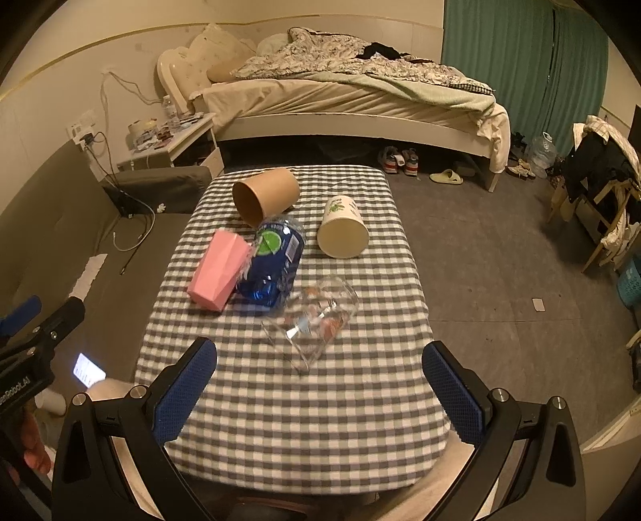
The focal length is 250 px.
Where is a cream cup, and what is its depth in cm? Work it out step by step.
Location: (342, 231)
Edges: (321, 221), (369, 235)
Size in the image = √((369 − 321)² + (235 − 221)²) = 50 px
Real size ≈ 6.8 cm
Distance = focal length × real size / size in the image = 250 × 6.8 / 50 = 34.0 cm
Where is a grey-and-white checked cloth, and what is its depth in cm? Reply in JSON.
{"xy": [281, 400], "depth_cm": 24.5}
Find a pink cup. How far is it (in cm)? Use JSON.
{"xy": [217, 271], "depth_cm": 29.4}
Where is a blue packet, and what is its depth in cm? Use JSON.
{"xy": [277, 256], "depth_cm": 29.1}
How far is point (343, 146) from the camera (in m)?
1.577
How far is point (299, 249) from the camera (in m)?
0.323
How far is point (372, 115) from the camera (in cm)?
114.6
